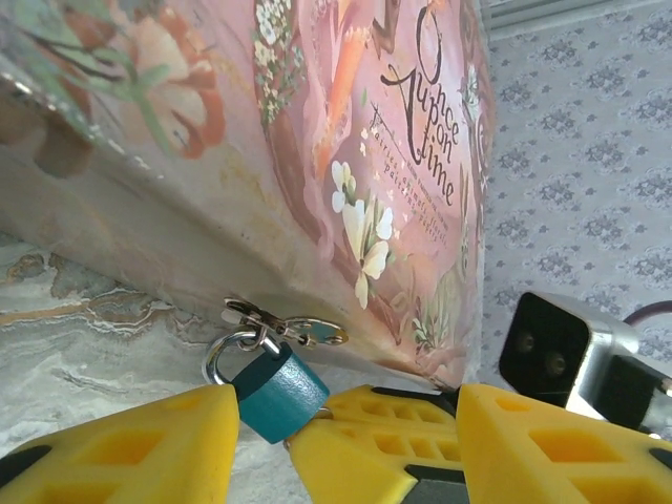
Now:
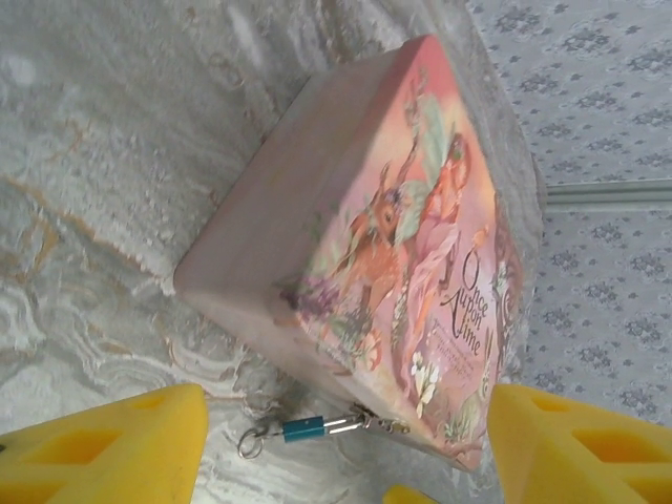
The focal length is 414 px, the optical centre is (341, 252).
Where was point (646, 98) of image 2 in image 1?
out of view
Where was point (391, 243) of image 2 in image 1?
out of view
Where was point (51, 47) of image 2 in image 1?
out of view
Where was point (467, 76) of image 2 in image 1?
out of view
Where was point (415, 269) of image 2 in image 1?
out of view
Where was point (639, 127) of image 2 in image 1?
out of view
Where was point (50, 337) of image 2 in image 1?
out of view
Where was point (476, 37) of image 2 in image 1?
out of view
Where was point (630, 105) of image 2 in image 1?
out of view
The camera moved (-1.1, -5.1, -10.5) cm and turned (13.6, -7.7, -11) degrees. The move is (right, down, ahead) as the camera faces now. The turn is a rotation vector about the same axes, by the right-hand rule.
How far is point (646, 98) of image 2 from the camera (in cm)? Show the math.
Match in image 1: out of view, so can't triangulate
Depth by eye ≈ 55.7 cm
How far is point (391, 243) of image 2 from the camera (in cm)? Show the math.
Match in image 1: out of view, so can't triangulate
Depth by eye ≈ 19.5 cm
